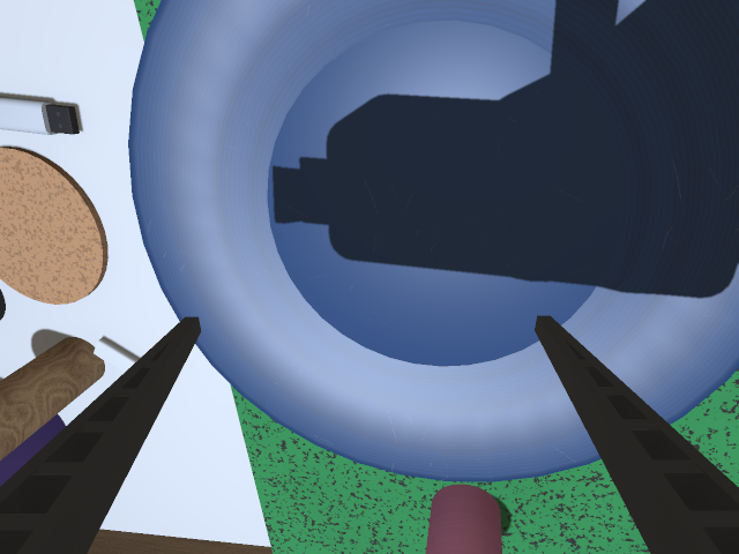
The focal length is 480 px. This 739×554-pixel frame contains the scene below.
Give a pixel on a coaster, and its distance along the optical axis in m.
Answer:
(47, 231), 0.251 m

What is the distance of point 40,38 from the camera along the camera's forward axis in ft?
0.701

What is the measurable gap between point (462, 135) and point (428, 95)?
0.020 meters

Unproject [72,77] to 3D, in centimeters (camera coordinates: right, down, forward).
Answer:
(-13.5, -9.1, 21.8)

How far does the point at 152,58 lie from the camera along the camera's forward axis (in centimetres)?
18.2

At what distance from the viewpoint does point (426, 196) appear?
199 mm

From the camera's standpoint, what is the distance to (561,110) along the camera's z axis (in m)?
0.175

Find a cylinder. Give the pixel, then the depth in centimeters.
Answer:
(45, 389), 25.1 centimeters

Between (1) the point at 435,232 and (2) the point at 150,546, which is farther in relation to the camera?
(2) the point at 150,546

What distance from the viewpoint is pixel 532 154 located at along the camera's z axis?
183 mm

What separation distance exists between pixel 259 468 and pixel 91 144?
0.202 meters

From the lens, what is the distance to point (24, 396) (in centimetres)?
24.1

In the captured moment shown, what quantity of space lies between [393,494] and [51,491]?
0.712 ft

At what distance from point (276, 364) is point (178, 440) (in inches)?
4.50

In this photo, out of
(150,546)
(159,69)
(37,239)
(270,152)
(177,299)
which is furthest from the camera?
(150,546)

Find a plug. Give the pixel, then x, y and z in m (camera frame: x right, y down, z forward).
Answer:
(114, 354), at (-0.146, 0.045, 0.275)

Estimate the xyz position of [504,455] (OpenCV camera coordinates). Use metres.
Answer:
(0.063, 0.084, 0.225)

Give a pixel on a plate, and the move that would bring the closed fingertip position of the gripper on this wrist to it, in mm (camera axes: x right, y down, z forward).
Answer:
(445,212), offset (32, -41, 51)

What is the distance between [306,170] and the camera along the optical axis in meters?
0.205

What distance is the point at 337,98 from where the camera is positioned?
190 millimetres
